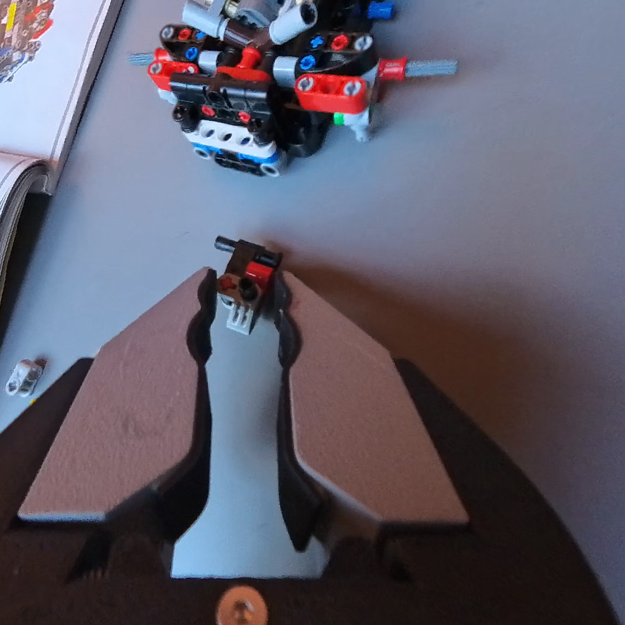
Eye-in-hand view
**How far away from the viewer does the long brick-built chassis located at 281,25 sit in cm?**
roughly 13.4 centimeters

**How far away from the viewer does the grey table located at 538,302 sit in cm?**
roughly 13.7 centimeters

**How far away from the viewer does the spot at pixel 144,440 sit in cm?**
roughly 7.2 centimeters

